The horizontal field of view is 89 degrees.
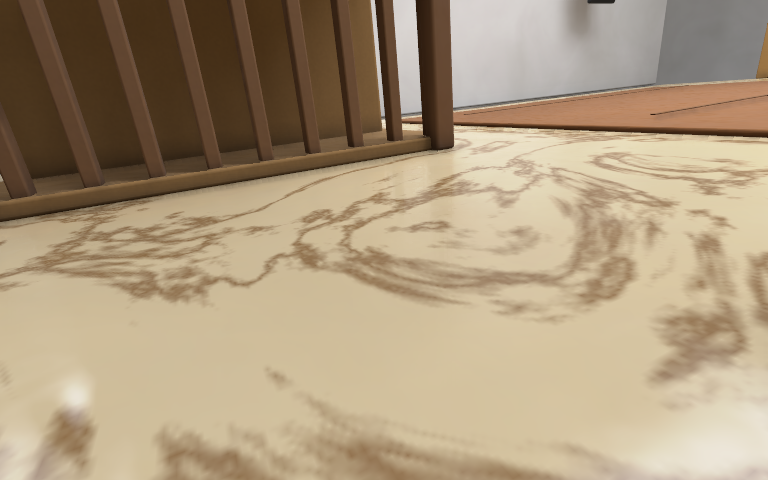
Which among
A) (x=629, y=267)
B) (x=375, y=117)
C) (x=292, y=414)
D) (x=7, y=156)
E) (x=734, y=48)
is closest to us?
(x=292, y=414)

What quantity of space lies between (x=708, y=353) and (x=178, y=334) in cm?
20.3

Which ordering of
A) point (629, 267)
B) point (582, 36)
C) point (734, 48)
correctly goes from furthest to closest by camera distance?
point (734, 48) > point (582, 36) > point (629, 267)

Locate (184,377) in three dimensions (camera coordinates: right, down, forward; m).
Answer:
(-0.073, 0.051, 0.144)

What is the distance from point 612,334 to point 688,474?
57mm

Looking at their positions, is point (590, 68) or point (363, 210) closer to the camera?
point (363, 210)

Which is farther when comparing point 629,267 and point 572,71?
point 572,71

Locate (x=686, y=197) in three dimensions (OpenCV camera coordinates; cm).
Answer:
(22.1, -3.1, 28.7)

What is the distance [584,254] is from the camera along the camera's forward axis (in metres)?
0.212

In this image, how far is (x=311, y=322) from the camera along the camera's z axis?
0.172 metres

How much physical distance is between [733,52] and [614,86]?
1.195 m

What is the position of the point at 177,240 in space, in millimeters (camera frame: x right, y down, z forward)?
(-159, 0, 303)

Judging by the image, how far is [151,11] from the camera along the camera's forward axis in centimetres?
58.9

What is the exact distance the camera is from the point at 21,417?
0.132 meters

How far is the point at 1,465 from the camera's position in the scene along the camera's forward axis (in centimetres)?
11.4

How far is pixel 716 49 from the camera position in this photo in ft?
9.011

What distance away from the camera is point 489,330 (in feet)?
0.506

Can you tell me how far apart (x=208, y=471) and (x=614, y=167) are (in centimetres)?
42.9

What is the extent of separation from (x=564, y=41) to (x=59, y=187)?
7.322 ft

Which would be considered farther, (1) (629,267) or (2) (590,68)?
(2) (590,68)

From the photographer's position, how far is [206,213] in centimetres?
37.6

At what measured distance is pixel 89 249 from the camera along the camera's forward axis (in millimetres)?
303

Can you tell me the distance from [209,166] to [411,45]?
55.31 inches
